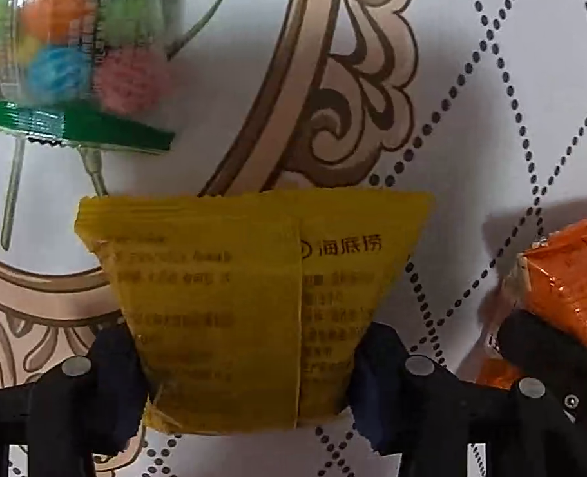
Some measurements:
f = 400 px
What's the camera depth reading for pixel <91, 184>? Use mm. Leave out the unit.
100
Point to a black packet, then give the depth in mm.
can't see any black packet
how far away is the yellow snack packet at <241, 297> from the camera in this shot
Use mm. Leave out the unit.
79
